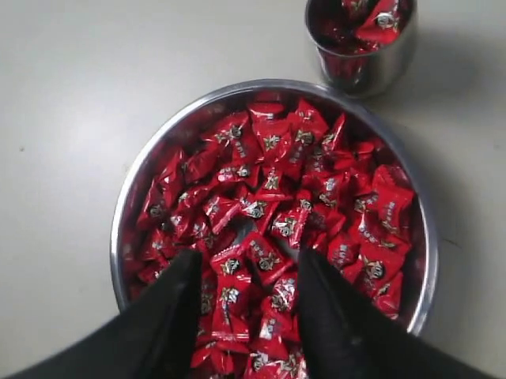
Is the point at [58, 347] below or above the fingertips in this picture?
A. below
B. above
A.
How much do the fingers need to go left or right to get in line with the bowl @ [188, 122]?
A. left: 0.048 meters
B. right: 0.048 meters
A.
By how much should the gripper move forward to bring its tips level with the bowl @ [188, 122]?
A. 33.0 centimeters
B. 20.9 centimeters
B.
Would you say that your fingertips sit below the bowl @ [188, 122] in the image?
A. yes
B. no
A.
